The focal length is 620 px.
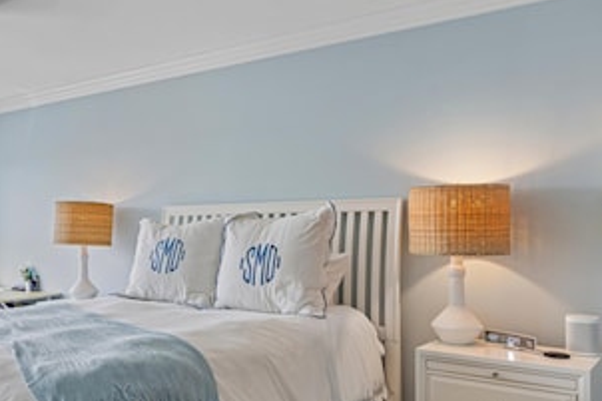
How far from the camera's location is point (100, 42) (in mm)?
3695

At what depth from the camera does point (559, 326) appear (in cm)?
303

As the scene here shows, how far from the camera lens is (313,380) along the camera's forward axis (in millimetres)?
2540

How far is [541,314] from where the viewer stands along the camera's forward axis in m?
3.07

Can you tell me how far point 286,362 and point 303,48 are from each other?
2001 mm

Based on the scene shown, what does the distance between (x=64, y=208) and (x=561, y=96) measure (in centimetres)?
305

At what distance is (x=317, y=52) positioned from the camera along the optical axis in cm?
369

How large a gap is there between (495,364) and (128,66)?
301cm

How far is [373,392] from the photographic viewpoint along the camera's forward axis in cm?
301

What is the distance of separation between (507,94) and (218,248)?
1589mm

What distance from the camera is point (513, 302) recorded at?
313 cm

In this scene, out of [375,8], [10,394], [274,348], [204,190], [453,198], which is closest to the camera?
[10,394]

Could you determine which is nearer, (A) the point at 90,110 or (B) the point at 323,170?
(B) the point at 323,170

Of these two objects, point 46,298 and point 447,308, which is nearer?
point 447,308

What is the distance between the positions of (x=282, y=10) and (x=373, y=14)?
493 millimetres

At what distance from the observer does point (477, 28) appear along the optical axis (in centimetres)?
328

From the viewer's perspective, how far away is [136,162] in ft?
14.4

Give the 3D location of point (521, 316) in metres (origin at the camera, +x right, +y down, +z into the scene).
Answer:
(1.00, 0.55, 3.11)

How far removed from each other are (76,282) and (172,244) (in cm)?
159

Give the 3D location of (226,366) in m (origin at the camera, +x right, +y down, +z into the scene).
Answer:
(-0.27, 0.58, 2.13)

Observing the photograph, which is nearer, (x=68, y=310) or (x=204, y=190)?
(x=68, y=310)

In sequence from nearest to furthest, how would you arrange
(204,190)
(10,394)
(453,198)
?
(10,394) → (453,198) → (204,190)

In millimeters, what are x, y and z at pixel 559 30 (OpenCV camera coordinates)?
(1124, -753, 3101)
